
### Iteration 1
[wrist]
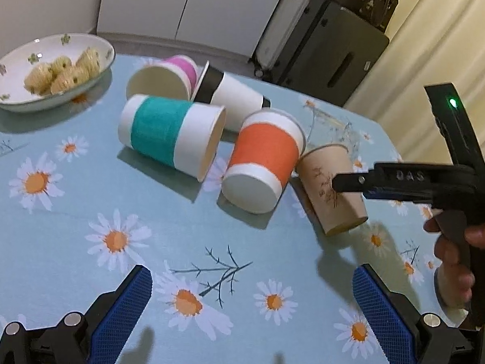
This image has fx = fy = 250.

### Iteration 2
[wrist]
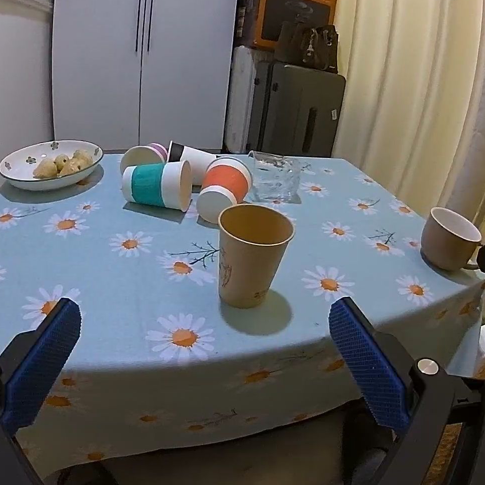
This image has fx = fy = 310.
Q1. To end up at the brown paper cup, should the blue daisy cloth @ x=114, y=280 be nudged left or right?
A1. Right.

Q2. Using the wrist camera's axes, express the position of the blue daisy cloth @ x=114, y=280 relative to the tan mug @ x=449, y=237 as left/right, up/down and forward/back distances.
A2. 446 millimeters to the left; 39 millimeters down; 21 millimeters back.

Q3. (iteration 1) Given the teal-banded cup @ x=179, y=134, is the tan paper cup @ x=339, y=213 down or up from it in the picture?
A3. Down.

